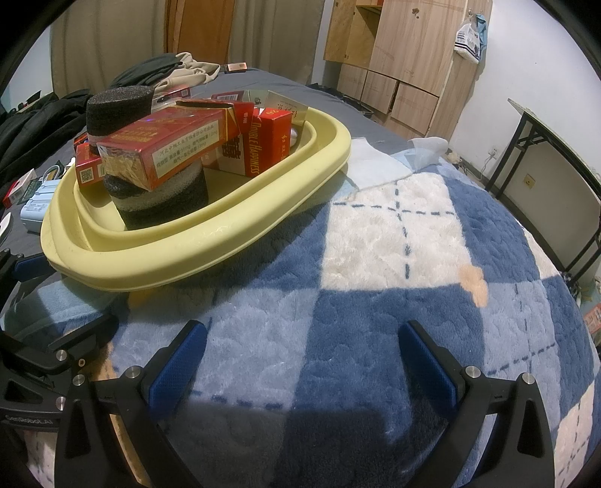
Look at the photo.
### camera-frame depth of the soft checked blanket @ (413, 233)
Approximately 16.3 centimeters.

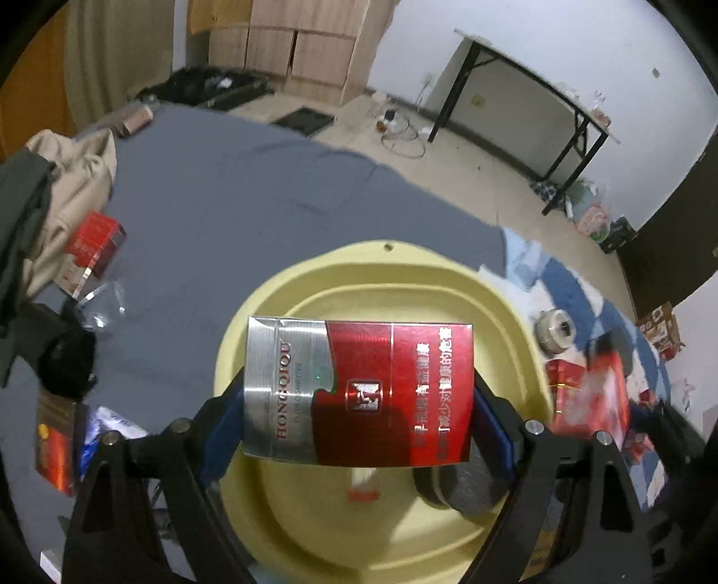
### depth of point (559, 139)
Approximately 127.8 centimeters.

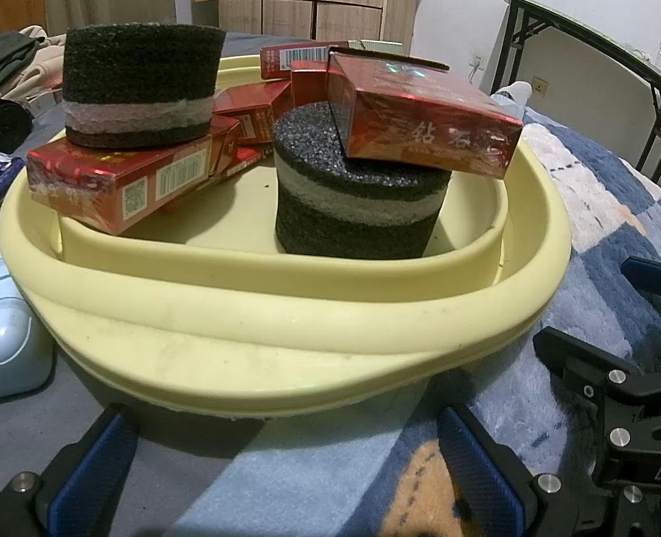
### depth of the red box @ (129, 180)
Approximately 10.0 centimeters.

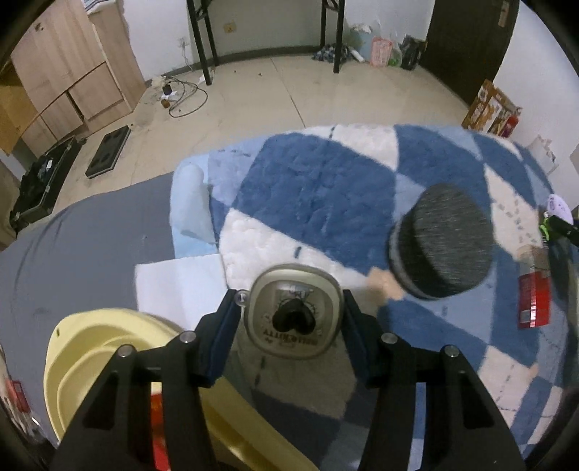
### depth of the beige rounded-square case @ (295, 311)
Approximately 10.2 centimeters.

